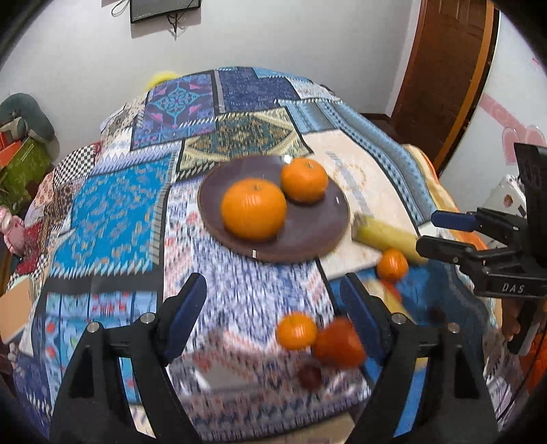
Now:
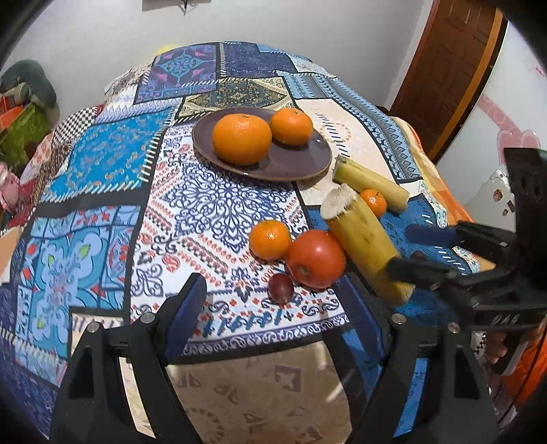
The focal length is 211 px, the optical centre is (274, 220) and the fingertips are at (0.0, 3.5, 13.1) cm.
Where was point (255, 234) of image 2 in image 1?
[282, 331]
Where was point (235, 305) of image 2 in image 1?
[269, 395]
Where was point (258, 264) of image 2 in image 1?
[286, 352]
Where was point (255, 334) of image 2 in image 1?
[289, 418]
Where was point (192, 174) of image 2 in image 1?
[205, 253]
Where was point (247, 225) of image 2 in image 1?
[271, 314]
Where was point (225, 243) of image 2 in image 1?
[252, 336]
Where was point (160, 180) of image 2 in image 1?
[172, 261]
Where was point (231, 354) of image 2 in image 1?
[269, 436]
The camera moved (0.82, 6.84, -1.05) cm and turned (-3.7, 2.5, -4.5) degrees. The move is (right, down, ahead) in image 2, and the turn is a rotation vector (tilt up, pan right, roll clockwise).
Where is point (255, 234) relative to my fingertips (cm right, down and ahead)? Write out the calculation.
In image 1: (282, 331)
Lens distortion: too large to triangulate
Depth ≈ 16.7 cm
Right of the camera = (x − centre x) × depth ÷ focal length = (255 − 274) × 16.7 ÷ 211 = -1.5 cm
Down from the camera = (y − centre y) × depth ÷ focal length = (234 − 220) × 16.7 ÷ 211 = 1.1 cm
From the fingertips = (right, down, depth) − fingertips = (-1.5, 1.1, 16.7) − (0.0, 3.5, 13.1) = (-1.5, -2.4, 3.6) cm
Between the fingers? no
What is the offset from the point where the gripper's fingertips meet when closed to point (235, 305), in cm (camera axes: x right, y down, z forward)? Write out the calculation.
In image 1: (269, 395)
Lens distortion: too large to triangulate
Depth ≈ 14.3 cm
Right of the camera ≈ -2.9 cm
Down from the camera ≈ 6.2 cm
From the fingertips = (right, down, depth) − fingertips = (-2.9, 6.2, 14.3) − (0.0, 3.5, 13.1) = (-2.9, 2.7, 1.2) cm
Between the fingers? no
